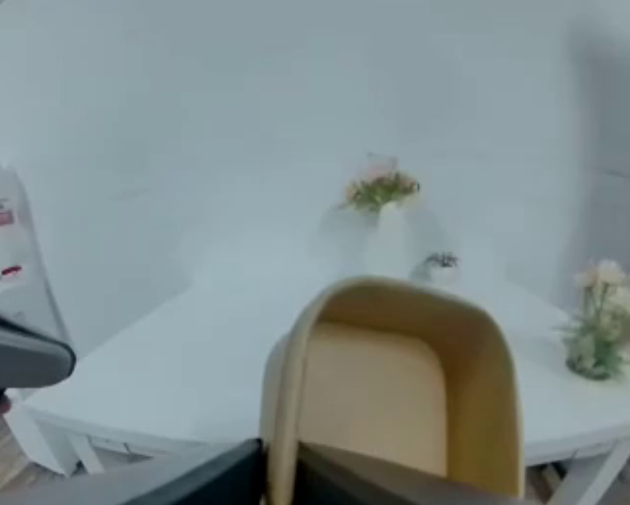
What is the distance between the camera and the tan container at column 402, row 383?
~5.3 in.
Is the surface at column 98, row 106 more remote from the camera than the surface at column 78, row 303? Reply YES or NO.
NO.
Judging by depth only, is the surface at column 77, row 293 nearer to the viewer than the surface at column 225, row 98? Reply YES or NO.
NO.
